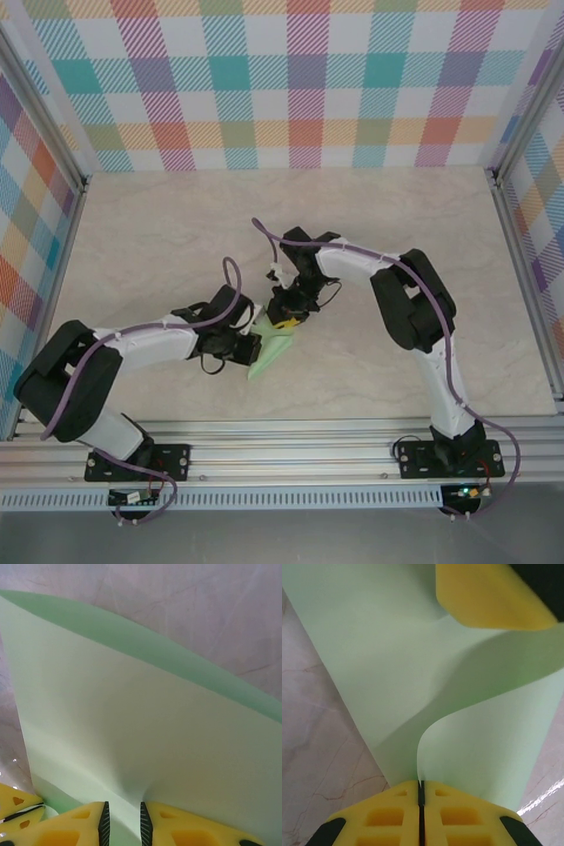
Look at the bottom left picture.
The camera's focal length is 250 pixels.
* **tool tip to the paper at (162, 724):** 4 centimetres
